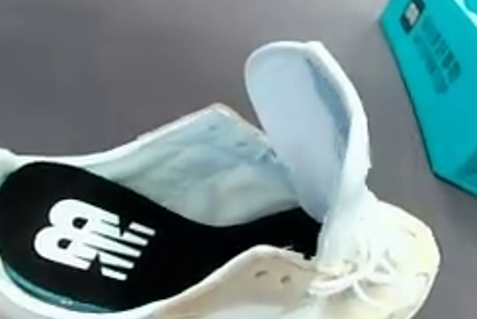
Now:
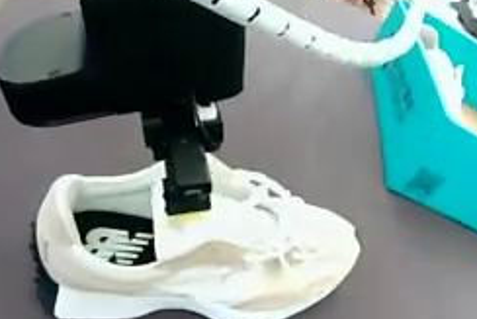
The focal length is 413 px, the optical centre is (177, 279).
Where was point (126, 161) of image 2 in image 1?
[98, 142]
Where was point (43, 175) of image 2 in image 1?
out of view
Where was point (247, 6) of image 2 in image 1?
moved
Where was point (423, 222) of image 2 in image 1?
out of view
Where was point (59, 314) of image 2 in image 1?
out of view
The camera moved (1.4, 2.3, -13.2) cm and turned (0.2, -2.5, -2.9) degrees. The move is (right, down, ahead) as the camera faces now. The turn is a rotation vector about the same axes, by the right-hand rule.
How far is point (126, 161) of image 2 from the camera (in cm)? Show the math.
In image 1: (98, 142)
Lens distortion: too large to triangulate
Depth ~ 42.5 cm
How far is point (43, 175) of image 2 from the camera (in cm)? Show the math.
In image 1: out of view, so can't triangulate
Depth ~ 40.4 cm
